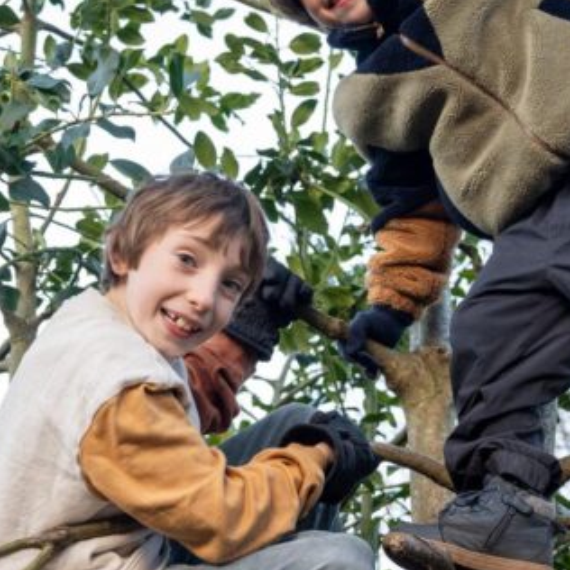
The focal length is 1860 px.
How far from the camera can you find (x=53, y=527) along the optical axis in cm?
245

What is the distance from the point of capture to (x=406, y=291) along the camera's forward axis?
312 centimetres

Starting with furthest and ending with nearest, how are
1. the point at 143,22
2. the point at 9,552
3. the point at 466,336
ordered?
the point at 143,22, the point at 466,336, the point at 9,552

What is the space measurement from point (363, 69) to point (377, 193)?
30 centimetres

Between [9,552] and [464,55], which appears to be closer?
[9,552]

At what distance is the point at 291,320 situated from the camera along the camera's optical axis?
10.0 ft

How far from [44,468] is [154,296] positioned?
0.29 meters

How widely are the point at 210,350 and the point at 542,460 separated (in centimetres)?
66

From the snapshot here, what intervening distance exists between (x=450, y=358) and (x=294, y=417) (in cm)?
42

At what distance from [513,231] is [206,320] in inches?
21.1

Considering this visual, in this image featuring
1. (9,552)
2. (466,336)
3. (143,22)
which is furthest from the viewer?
(143,22)

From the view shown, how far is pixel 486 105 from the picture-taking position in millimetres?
2892

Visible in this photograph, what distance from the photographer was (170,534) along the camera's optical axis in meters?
2.37

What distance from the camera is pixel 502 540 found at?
252 centimetres

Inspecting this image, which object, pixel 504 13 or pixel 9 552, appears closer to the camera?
pixel 9 552

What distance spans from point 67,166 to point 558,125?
73cm

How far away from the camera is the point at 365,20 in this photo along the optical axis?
10.0 feet

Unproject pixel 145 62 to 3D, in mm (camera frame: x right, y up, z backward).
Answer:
(-241, 383, -3189)

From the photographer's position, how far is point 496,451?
2668 mm

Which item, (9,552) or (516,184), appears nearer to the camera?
(9,552)

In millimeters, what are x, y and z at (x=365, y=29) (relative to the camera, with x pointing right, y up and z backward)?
(133, 424, -3074)

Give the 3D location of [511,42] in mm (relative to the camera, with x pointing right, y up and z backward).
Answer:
(351, 376, -2867)

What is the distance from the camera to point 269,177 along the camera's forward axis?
10.6 ft
